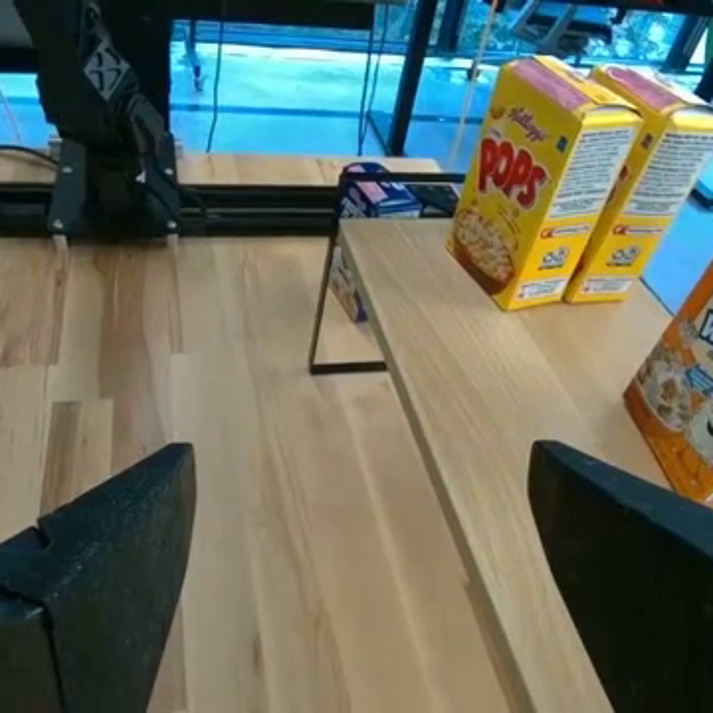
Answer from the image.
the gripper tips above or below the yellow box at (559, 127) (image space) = below
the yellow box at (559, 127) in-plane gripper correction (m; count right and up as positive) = +0.114, +0.050
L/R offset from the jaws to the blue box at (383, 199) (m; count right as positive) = +0.049
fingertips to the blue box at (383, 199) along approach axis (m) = 0.437
